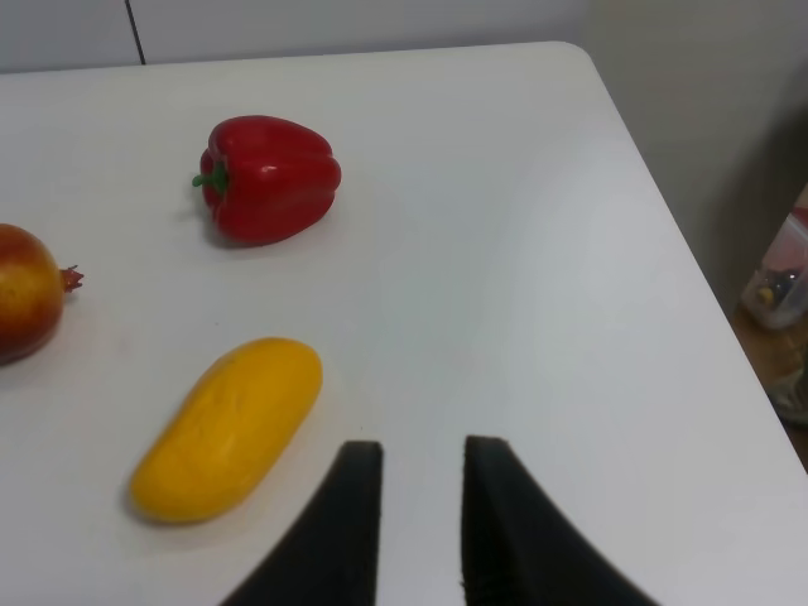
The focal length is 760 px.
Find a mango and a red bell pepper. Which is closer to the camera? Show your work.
Mango: at (229, 427), depth ~ 38.4 cm
Red bell pepper: at (270, 176), depth ~ 48.5 cm
Compare the depths: 38.4 < 48.5
Answer: mango
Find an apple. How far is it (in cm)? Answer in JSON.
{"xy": [24, 293], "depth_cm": 42.9}
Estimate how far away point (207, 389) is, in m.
0.401
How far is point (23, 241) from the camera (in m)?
0.441
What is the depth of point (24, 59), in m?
0.640
